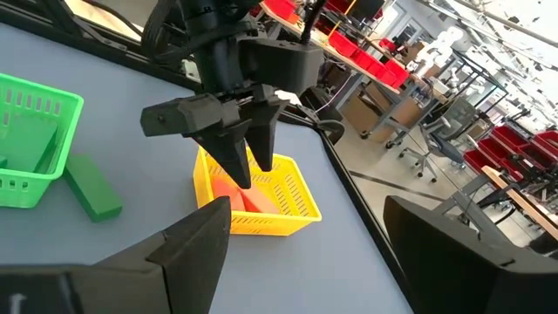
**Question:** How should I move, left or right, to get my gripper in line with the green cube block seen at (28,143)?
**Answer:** left

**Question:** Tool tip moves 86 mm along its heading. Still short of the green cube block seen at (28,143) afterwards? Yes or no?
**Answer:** yes

